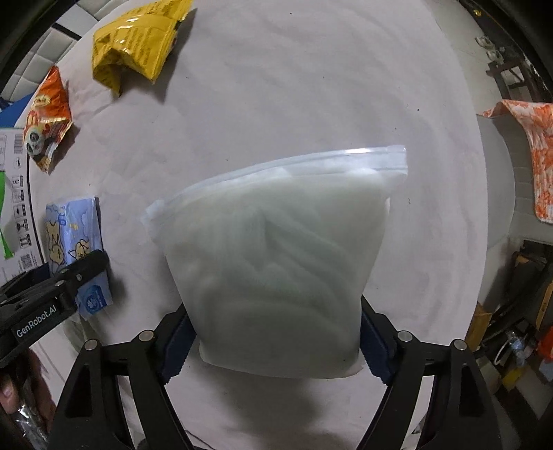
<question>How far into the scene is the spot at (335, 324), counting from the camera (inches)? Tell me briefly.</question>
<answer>Its depth is about 3.5 inches.</answer>
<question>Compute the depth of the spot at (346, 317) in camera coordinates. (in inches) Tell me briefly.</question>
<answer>I'd say 3.5 inches.</answer>
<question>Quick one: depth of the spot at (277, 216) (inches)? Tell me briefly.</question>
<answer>3.4 inches from the camera.</answer>
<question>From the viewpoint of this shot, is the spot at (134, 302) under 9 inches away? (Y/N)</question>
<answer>Y.</answer>
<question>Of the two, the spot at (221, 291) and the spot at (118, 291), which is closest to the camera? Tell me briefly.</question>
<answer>Pretty sure it's the spot at (221, 291).</answer>
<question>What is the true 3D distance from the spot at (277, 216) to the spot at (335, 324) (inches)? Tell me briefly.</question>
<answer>~2.2 inches</answer>
